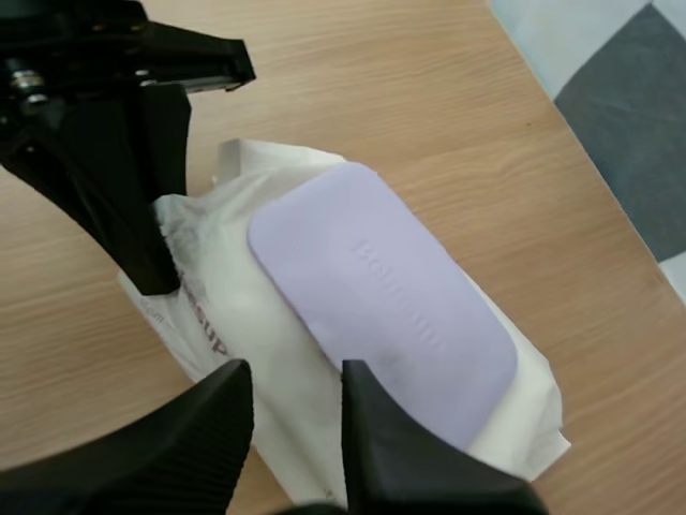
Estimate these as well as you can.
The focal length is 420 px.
<question>Where along the depth axis is the point at [552, 324], counting from the camera?</question>
<answer>roughly 0.265 m</answer>
<question>Need depth of the lid at [381, 291] from the camera.</question>
<answer>roughly 0.159 m</answer>
<question>Need the farther of the point at [228, 449] and the point at [114, 146] from the camera.</question>
<answer>the point at [114, 146]</answer>
<question>Does the point at [86, 155] sit beyond the 0.062 m mark from the camera? Write 1 for yes and 0 for no.</question>
<answer>1</answer>
<question>Tell me how far into the scene the point at [635, 268] sits, measured from the camera.</question>
<answer>roughly 0.293 m</answer>
<question>the point at [555, 96] or the point at [588, 432] nearer to camera</question>
<answer>the point at [588, 432]</answer>
